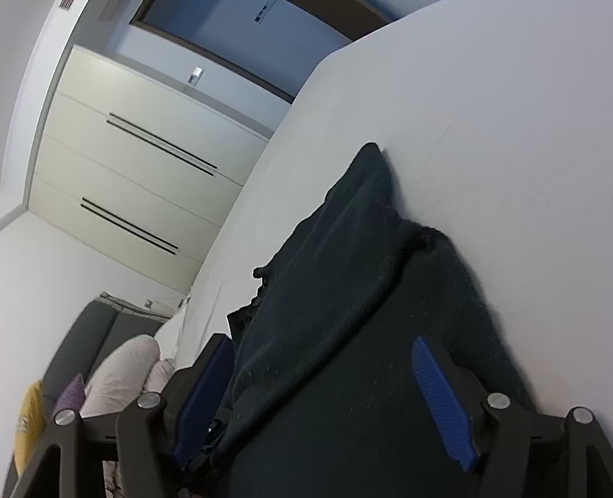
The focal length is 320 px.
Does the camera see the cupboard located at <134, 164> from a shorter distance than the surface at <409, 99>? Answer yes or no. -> no
